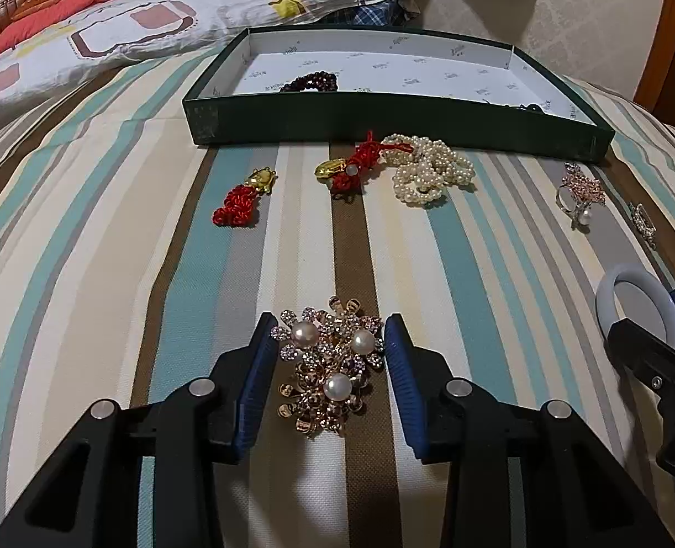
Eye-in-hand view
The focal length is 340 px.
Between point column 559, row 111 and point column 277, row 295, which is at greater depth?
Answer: point column 559, row 111
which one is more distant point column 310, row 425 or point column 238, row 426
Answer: point column 310, row 425
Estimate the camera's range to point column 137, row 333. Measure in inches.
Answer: approximately 5.0 inches
